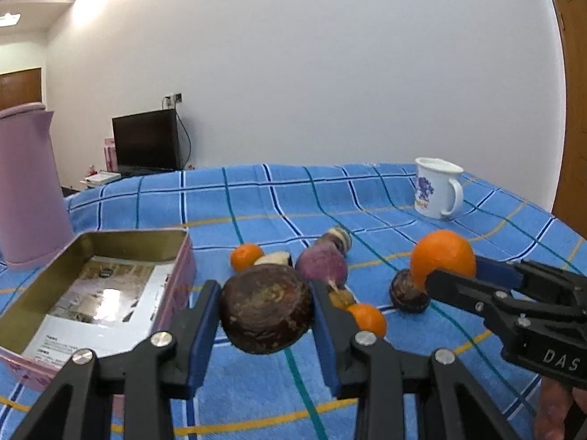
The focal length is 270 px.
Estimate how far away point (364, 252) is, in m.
0.33
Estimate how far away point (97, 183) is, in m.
1.96
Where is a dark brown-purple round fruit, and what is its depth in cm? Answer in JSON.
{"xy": [266, 308], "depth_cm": 9.9}
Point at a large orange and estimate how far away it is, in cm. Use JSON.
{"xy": [442, 255], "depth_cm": 13.3}
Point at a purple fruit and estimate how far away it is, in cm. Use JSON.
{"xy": [323, 264], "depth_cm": 23.7}
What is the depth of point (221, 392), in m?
0.16
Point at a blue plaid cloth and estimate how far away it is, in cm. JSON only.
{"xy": [271, 200], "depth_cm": 46.8}
